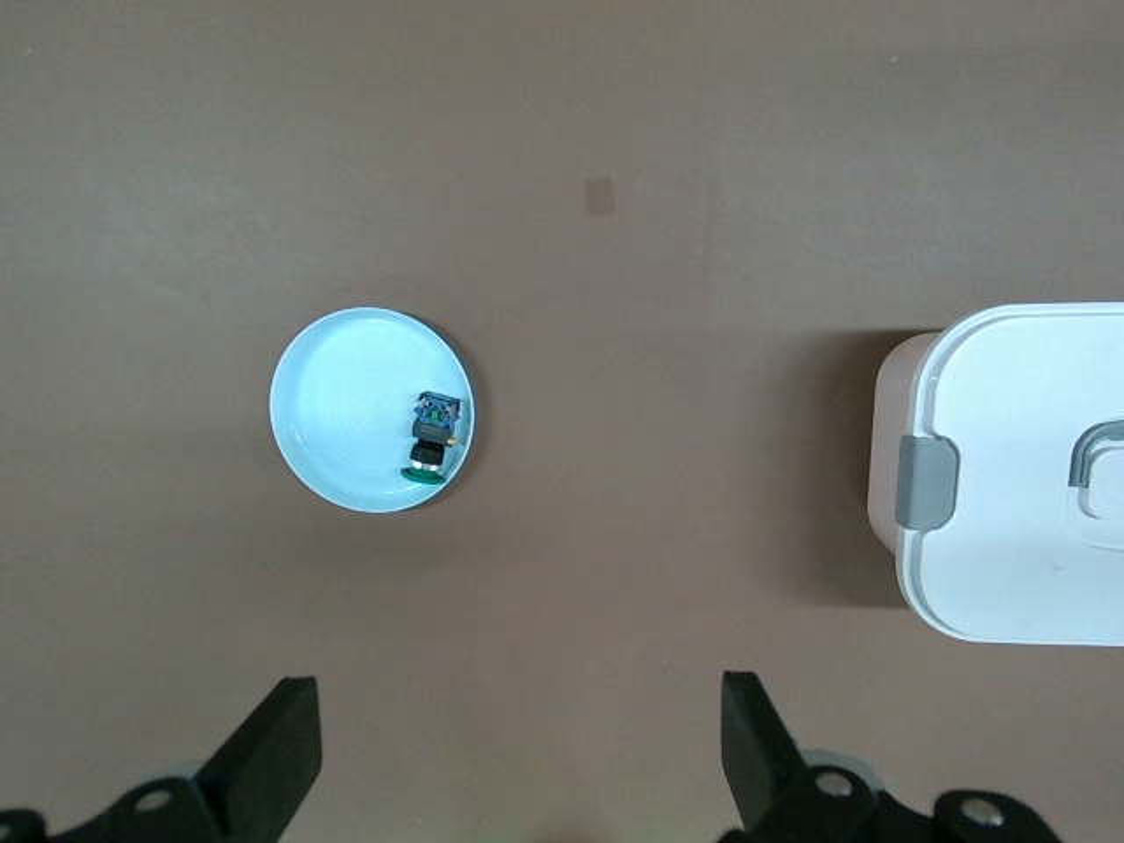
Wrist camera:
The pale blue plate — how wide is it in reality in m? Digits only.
0.185

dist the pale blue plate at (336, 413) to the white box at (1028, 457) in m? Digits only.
0.545

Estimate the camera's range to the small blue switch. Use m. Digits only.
0.591

